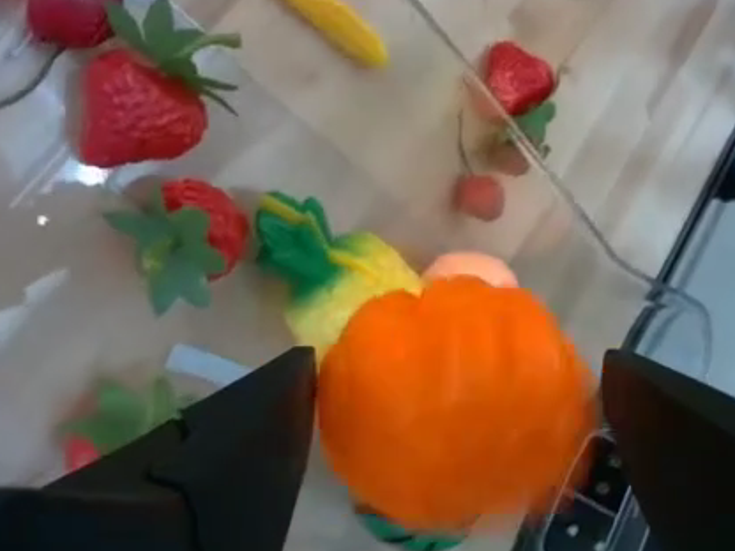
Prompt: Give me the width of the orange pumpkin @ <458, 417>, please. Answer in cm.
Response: Around 4.6 cm across.

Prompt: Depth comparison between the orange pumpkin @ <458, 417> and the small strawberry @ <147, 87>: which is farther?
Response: I think the small strawberry.

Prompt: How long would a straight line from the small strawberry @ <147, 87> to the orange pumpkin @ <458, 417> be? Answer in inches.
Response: That's roughly 4.8 in.

